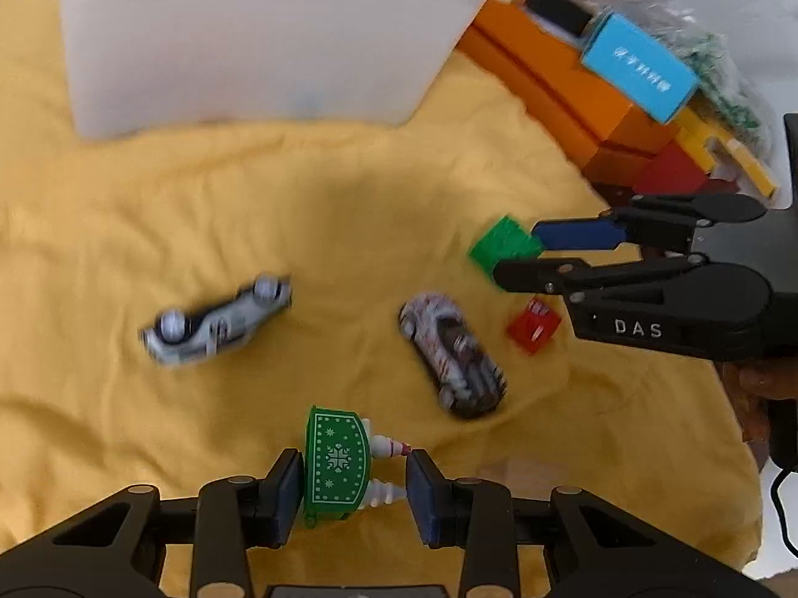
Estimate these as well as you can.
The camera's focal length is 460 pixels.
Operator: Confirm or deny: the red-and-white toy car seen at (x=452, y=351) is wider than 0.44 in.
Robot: Yep.
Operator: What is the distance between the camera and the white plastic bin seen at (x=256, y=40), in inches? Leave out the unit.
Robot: 7.9
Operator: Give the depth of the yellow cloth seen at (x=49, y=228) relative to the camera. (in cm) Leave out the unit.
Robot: 17.6
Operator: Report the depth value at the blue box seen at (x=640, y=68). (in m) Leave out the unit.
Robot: 0.276
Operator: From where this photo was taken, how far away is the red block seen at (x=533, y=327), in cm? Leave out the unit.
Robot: 22.5
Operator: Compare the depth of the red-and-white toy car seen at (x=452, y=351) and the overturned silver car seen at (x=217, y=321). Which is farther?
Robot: red-and-white toy car
